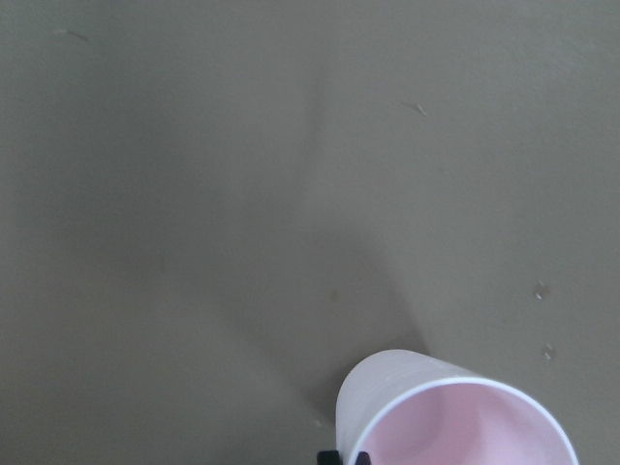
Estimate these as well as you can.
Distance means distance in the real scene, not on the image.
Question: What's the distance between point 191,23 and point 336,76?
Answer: The direct distance between point 191,23 and point 336,76 works out to 7.9 cm.

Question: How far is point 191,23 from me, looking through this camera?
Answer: From the viewpoint of this photo, point 191,23 is 23.0 cm away.

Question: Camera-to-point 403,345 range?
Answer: Along the camera's viewing axis, point 403,345 is 23.9 cm out.

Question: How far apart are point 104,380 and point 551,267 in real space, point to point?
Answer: In the real scene, point 104,380 and point 551,267 are separated by 24.0 cm, point to point.

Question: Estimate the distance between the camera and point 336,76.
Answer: In camera coordinates, point 336,76 has a depth of 23.2 cm.

